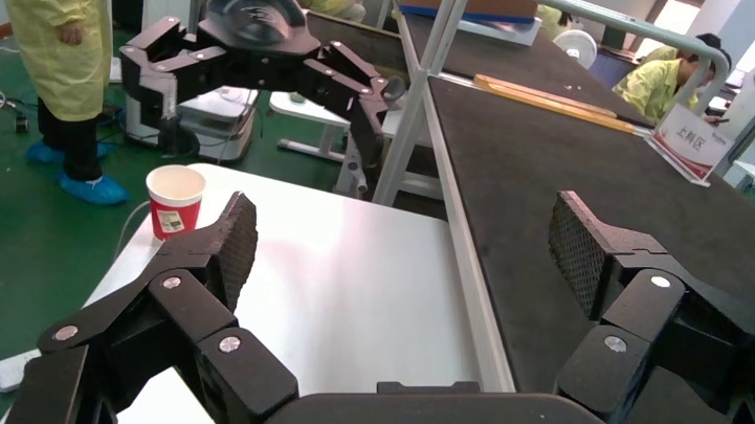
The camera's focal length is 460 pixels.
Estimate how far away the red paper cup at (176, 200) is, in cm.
61.3
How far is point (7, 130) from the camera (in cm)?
196.0
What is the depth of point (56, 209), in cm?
165.3
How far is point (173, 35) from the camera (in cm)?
25.4
